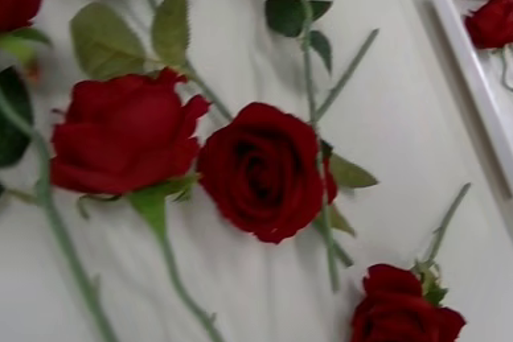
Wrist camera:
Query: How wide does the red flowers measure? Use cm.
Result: About 8.2 centimetres, judging by the image.
